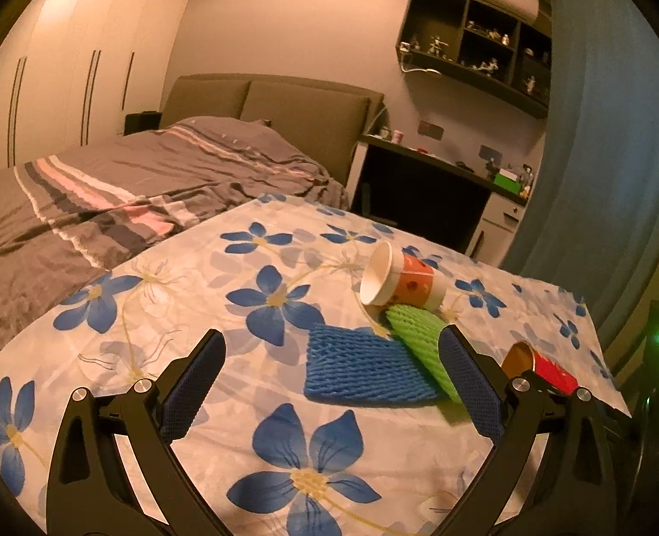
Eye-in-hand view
what depth is the surface at x=390, y=294 at
Answer in meters. Answer: 0.26
Find the distance between the surface at x=446, y=90 and the surface at x=543, y=342. Answer in meters. Answer: 1.76
What is the distance between the camera and the surface at x=251, y=106? Answer in meters. Answer: 1.55
Give an estimate of the distance between the surface at x=428, y=217 and the surface at x=214, y=101. Answer in meters. Answer: 1.75
Judging from the image, how far is the surface at x=251, y=106 from the surface at x=368, y=317? Answer in meters. Answer: 1.83
